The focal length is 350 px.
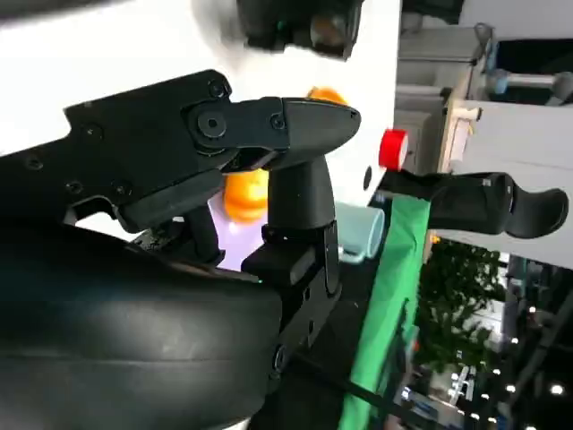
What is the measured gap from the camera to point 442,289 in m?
3.953

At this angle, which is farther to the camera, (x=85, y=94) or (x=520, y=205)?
(x=520, y=205)

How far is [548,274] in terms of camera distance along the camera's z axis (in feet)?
15.104

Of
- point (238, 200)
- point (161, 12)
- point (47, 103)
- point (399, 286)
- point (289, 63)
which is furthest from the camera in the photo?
point (399, 286)

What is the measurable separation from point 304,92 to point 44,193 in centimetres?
42.0

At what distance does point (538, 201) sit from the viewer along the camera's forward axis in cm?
128.2

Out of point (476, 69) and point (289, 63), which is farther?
point (476, 69)

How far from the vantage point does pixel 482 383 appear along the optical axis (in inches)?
182.53

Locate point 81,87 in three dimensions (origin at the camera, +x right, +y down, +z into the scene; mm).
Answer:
(-121, -78, 206)

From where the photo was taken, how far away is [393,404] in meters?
0.809

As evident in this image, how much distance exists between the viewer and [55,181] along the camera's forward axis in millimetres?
62

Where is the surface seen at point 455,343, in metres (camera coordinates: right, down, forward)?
(1.829, 1.363, 3.782)

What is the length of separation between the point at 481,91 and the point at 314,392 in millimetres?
1859

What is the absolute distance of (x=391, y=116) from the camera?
817mm

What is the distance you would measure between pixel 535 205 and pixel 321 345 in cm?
97.4

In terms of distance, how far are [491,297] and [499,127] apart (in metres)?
2.667

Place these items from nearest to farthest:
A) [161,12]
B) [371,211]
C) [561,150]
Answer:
[161,12] → [371,211] → [561,150]

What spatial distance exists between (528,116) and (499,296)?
107.49 inches

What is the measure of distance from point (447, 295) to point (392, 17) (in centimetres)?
381.5

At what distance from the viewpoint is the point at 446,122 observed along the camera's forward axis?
1.587m

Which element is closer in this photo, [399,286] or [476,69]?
[399,286]

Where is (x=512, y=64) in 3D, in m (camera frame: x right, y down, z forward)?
(1.430, -0.973, 2.200)

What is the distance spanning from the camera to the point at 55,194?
62 millimetres
